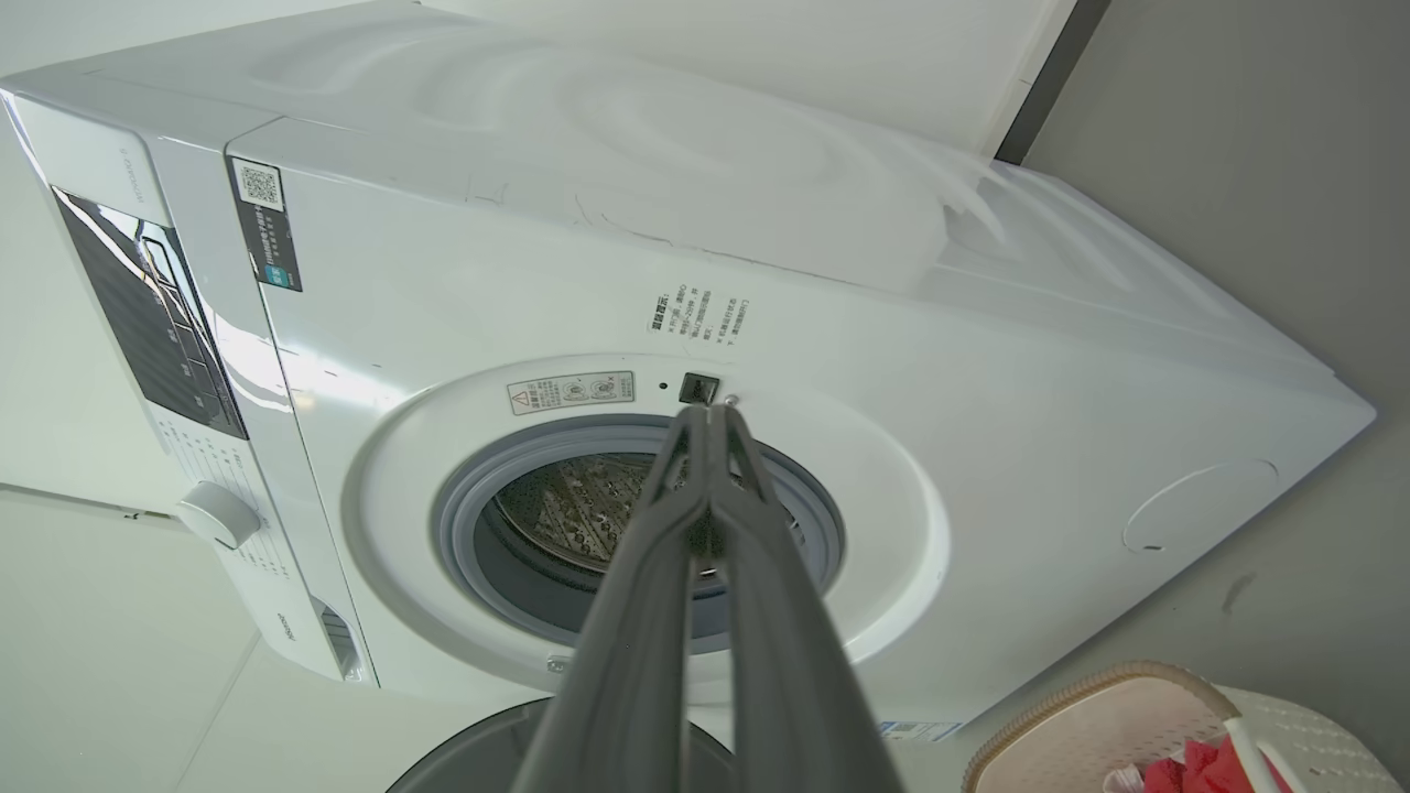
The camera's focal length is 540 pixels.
Find the true width of the knob at (217, 516).
I'd put it at 52 millimeters.
Estimate the real-world distance between the knob at (217, 516) and the basket at (1124, 717).
About 706 millimeters apart.
Along the viewing direction, how far away is the basket at (1124, 717)?
402 millimeters or so.
